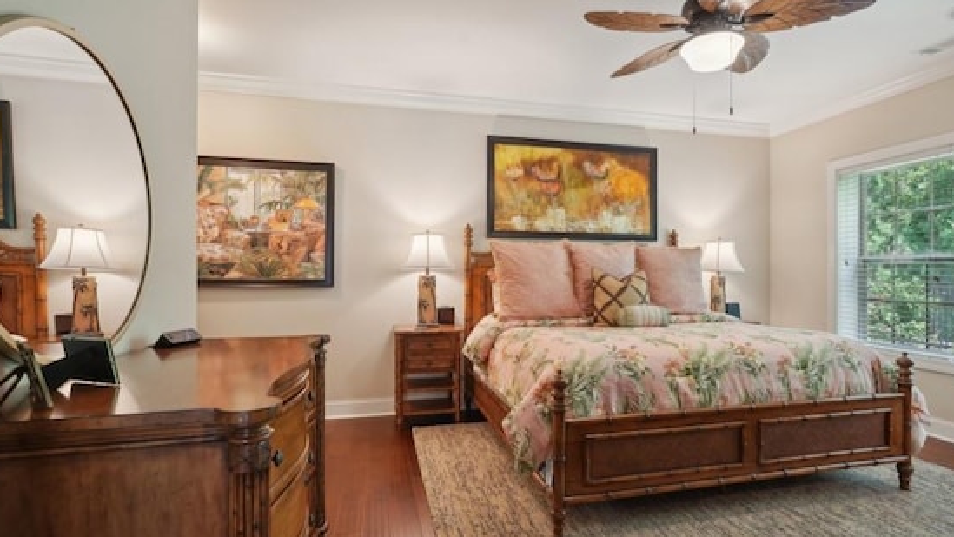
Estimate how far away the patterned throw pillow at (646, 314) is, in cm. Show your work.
Opposite edges: (617, 316), (670, 315)
True size ~ 35.3 cm
Size in pixels = sqrt((670 - 617)**2 + (316 - 315)**2) = 53 px
Focal length ~ 490 px
Distance = focal length * true size / size in pixels = 490 * 35.3 / 53 = 326.4 cm
